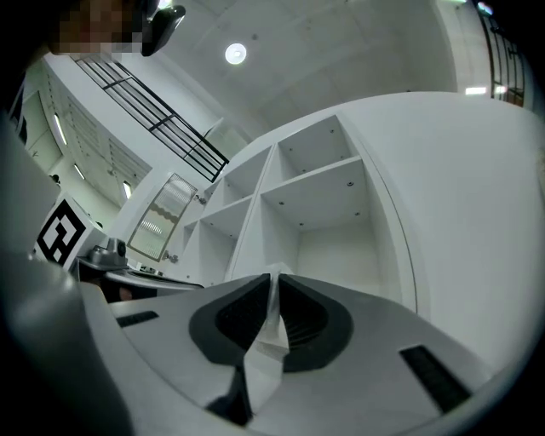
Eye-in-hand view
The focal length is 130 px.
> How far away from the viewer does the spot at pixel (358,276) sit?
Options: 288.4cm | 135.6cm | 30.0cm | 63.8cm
30.0cm
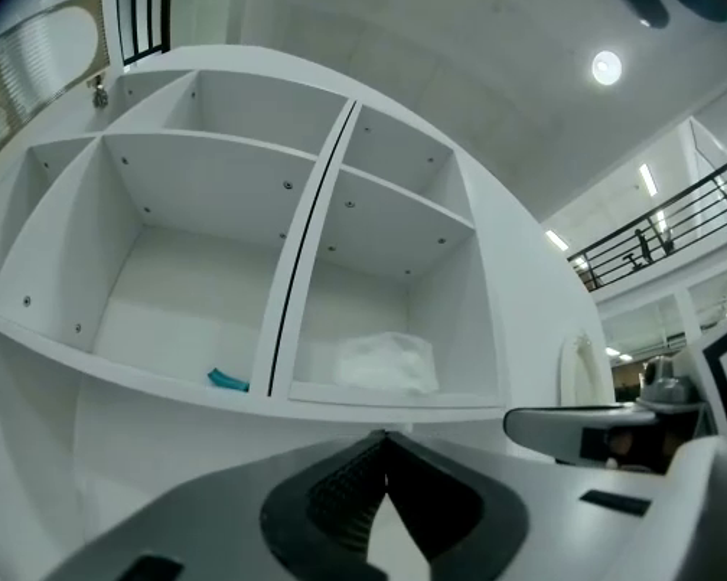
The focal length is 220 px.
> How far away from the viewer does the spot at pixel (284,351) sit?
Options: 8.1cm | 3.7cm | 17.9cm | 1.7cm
17.9cm
